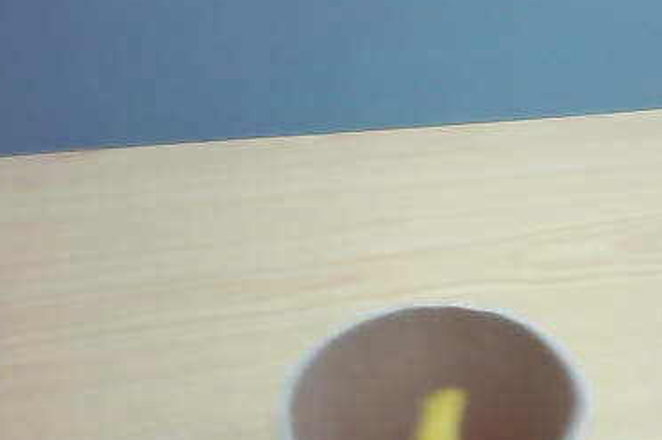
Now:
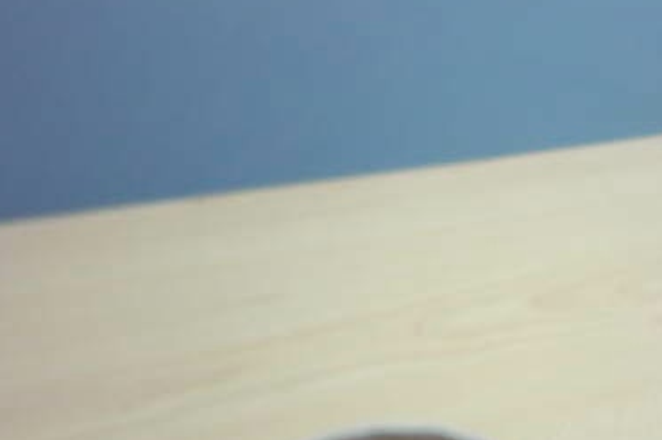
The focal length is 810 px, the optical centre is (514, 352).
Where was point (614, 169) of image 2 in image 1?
out of view
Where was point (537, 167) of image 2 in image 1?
[648, 121]
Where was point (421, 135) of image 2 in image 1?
[552, 94]
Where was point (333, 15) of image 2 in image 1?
out of view
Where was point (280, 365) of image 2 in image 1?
[390, 277]
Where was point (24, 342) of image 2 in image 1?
[184, 240]
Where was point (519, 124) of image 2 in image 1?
[652, 88]
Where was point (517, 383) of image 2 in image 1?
[597, 311]
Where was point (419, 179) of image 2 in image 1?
[534, 127]
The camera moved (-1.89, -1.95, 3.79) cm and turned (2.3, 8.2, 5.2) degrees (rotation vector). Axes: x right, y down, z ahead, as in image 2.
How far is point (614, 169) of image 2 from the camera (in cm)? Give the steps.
In image 1: out of view, so can't triangulate
Depth by eye ≈ 58.9 cm
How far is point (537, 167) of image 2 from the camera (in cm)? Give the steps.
In image 1: (648, 121)
Lens distortion: small
Corrected for the turn = (648, 121) rotated by (-2.3, -8.2, -5.2) degrees = (511, 152)
Disparity in x = 511 - 537 = -26 px
Pixels from centre = 511 - 514 = -3 px
Depth = (focal length × move right - pixels from centre × move ahead) / disparity = (810 × (-1.89) - (-3) × 3.79) / (-26) = (-1530.9 - (-11.37)) / (-26) = -1519.53 / (-26) = 58.4 cm
